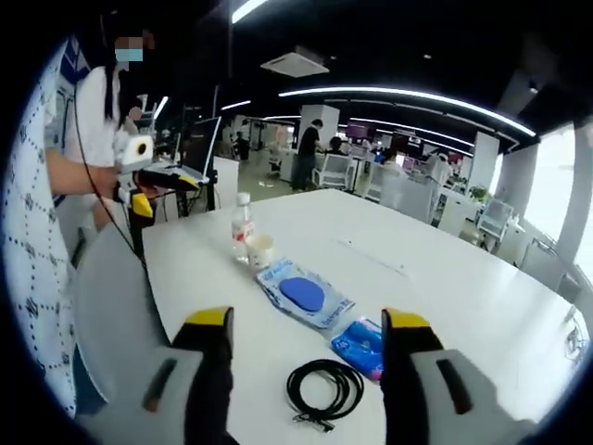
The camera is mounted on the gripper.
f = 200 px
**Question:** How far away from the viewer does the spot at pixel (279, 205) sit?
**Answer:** approximately 36.3 in

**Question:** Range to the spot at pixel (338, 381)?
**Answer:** approximately 8.9 in

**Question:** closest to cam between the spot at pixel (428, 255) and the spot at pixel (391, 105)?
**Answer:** the spot at pixel (428, 255)

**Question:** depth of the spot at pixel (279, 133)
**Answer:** approximately 210.8 in

